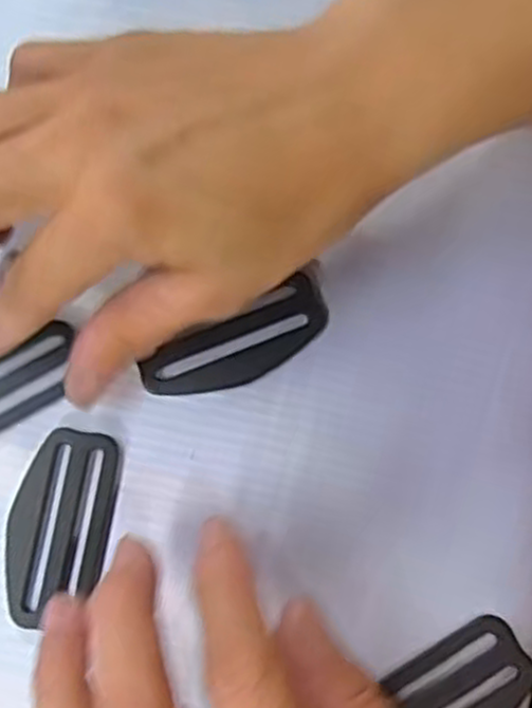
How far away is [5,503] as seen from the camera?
9.65 inches

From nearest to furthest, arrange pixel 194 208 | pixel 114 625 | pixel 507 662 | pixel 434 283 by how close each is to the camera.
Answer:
pixel 114 625
pixel 194 208
pixel 507 662
pixel 434 283

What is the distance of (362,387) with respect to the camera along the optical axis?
0.258 metres

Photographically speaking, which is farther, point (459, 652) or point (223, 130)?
point (459, 652)

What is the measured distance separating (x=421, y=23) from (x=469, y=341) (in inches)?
3.78

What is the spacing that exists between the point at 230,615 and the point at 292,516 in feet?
0.228

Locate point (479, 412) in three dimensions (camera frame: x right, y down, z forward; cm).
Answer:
(6.4, 1.8, 25.7)

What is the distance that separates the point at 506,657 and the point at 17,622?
0.459 feet

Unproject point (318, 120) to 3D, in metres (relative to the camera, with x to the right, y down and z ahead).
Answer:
(0.012, -0.056, 0.200)

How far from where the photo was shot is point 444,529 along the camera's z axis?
249 mm

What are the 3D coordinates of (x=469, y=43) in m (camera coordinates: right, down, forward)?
(0.049, -0.075, 0.208)

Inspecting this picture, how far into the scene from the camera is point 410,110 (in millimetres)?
204

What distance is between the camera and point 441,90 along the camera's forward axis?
20.4 cm

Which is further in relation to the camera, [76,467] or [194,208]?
[76,467]

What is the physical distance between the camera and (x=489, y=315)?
10.29 inches

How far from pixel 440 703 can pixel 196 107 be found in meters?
0.174

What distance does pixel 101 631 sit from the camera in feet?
0.580

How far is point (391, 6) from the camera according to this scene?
0.214 meters

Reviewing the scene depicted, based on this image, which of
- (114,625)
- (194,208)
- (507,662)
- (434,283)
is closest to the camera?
(114,625)

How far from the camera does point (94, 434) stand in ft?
0.818

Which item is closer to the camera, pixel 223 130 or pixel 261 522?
pixel 223 130

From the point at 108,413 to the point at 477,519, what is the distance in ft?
0.377

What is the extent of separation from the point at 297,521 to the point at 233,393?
0.141ft
